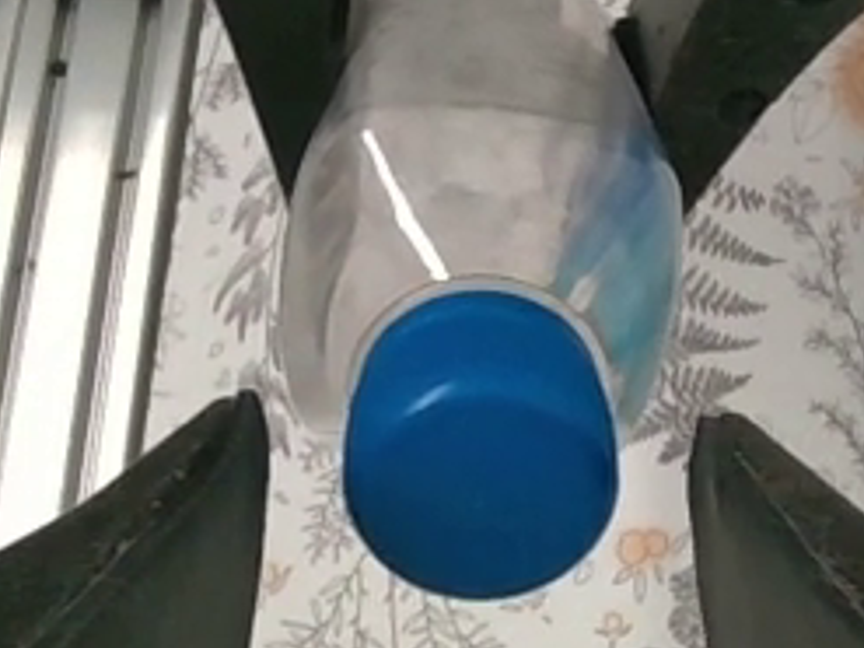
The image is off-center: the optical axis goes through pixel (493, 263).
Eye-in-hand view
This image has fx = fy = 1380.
**Question:** Along the camera axes (x right, y down, z forward), how far is the tall bottle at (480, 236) from the camera in each direction? Give signed values in millimeters.
**Answer:** (-2, -4, 174)

